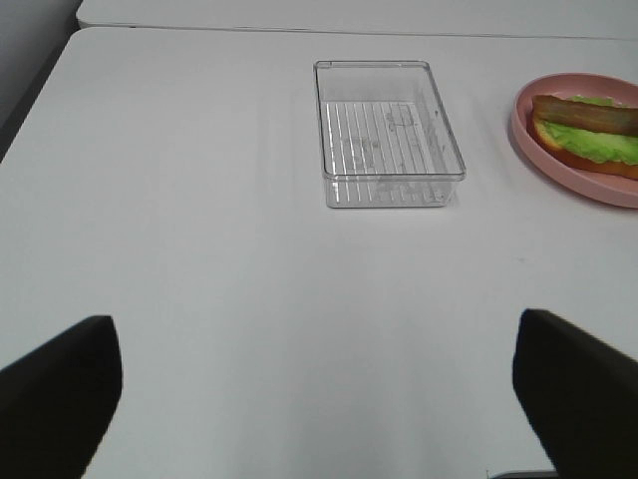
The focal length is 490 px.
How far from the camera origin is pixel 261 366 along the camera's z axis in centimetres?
37.2

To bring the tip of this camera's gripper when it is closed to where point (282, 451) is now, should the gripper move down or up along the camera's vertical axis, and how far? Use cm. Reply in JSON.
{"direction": "down", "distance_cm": 12.6}

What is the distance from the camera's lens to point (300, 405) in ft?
1.161

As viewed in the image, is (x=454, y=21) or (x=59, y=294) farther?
(x=454, y=21)

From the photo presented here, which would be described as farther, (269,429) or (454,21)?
(454,21)

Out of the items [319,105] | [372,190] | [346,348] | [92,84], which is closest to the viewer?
[346,348]

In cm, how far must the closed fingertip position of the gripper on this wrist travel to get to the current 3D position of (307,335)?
27.6

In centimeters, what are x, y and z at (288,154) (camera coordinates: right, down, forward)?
(-3.0, -6.8, 52.8)

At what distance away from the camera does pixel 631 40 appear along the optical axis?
70.5cm

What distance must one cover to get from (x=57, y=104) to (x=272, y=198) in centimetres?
28.7

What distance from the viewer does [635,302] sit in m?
0.421

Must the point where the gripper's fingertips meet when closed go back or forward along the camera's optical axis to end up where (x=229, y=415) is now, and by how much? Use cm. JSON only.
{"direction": "forward", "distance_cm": 22.7}

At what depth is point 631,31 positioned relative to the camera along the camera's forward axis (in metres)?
0.722

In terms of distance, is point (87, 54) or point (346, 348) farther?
point (87, 54)

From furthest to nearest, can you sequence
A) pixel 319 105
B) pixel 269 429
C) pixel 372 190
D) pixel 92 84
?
pixel 92 84, pixel 319 105, pixel 372 190, pixel 269 429

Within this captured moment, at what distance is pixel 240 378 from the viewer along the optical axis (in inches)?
14.39

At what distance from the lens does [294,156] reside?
0.526 metres

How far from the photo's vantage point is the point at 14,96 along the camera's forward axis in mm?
629

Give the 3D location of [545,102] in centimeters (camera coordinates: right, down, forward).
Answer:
(25.4, -12.8, 55.0)

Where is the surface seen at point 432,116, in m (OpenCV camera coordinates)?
(0.126, -0.111, 0.538)

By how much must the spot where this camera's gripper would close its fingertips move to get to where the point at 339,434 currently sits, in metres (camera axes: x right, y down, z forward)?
(0.016, 0.118, 0.221)

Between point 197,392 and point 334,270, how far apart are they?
0.148 meters

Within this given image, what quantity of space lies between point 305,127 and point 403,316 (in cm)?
25.3

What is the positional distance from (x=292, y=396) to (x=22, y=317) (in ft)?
0.730

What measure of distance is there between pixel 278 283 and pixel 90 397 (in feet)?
1.038

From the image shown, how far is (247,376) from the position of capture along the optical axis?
0.367 meters

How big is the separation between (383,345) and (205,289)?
6.03 inches
